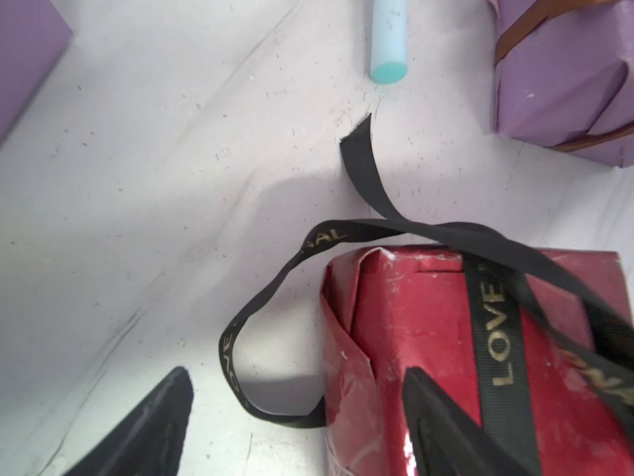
Which side of the small lilac box @ (596, 70) would you tap to send it toward the middle of the picture, right or left?

Right.

In the camera's view, which way, left or right, should the pale blue cylindrical handle @ (390, 35) be pushed to move it toward the gripper?

Left.

